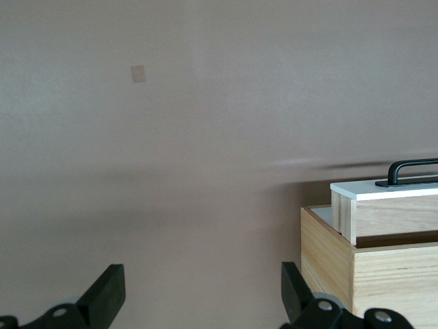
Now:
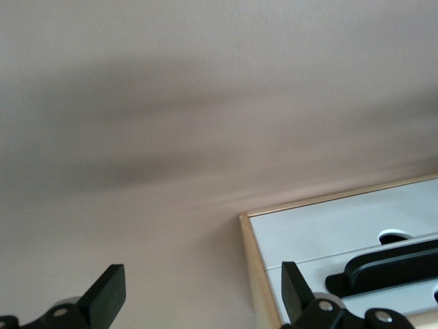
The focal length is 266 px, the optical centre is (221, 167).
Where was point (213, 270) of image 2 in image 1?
[272, 256]
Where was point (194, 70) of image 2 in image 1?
[285, 98]
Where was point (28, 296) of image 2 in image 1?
[125, 255]
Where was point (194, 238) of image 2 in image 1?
[263, 222]
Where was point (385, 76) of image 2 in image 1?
[403, 118]
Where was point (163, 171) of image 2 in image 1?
[253, 162]
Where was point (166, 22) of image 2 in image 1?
[275, 70]
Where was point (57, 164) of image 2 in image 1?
[185, 147]
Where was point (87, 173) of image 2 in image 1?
[203, 156]
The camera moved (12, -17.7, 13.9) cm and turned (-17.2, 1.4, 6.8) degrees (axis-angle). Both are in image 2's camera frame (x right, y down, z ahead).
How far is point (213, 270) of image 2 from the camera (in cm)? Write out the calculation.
In image 1: (272, 256)
Lens distortion: small
Without the rotation = (272, 256) rotated by (17.2, -1.4, -6.8) degrees = (268, 167)
Shift in y = 167 - 270 = -103 px
Pixels from centre = 167 - 167 = 0 px
Depth = (focal length * move down - pixels from centre * move ahead) / shift = (266 * (-17.7) - 0 * 13.9) / (-103) = (-4708.2 - 0) / (-103) = -4708.2 / (-103) = 45.7 cm
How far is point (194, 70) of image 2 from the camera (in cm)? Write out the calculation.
In image 1: (285, 98)
Lens distortion: small
Without the rotation = (285, 98) rotated by (17.2, -1.4, -6.8) degrees = (272, -5)
Shift in x = 272 - 194 = 78 px
Pixels from centre = 272 - 221 = 51 px
Depth = (focal length * move right - pixels from centre * move ahead) / shift = (266 * 12 - 51 * 13.9) / 78 = (3192 - 708.9) / 78 = 2483.1 / 78 = 31.8 cm
